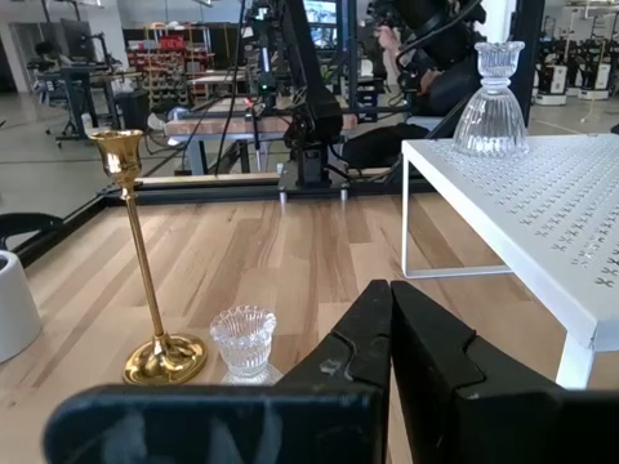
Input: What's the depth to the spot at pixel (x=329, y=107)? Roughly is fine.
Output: 68 centimeters
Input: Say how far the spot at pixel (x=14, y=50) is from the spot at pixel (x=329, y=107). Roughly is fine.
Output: 419 centimeters
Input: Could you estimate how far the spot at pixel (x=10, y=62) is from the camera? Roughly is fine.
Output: 382 centimeters
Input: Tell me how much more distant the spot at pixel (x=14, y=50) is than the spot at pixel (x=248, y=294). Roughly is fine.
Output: 330 centimeters
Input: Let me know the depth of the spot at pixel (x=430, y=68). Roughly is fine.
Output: 56 centimeters
